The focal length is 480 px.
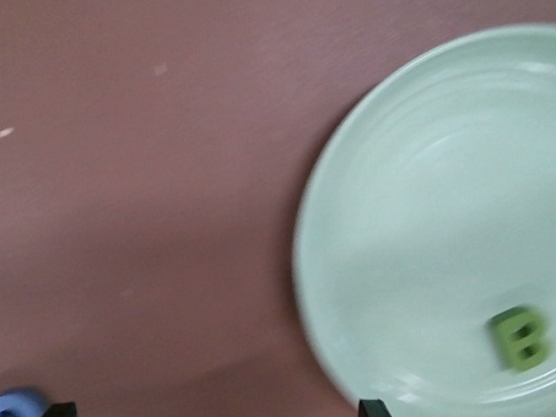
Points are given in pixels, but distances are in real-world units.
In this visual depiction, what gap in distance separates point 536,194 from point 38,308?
0.26 meters

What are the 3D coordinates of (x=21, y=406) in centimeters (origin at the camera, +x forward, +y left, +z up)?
(22.9, 13.1, -10.1)

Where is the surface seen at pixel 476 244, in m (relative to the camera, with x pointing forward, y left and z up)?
(0.242, -0.099, -0.018)

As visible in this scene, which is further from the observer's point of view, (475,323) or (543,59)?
(475,323)

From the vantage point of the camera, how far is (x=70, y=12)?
22.2cm

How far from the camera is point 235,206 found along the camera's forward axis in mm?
235

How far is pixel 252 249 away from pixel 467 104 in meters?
0.12

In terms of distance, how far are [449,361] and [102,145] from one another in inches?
8.13

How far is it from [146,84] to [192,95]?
22 mm

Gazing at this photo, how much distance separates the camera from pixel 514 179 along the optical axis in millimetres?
240

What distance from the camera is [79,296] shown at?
233mm

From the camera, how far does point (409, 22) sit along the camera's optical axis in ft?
0.77

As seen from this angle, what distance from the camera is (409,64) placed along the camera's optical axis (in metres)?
0.21

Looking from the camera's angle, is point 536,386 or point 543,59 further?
point 536,386

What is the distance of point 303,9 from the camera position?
0.23 m

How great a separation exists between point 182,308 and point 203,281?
0.02 meters

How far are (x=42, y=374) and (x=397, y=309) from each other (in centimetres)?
18.7

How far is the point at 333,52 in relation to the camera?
232mm

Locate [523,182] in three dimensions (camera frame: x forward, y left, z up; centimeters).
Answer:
(24.0, -12.0, 1.3)

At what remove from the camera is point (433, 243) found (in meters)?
0.24
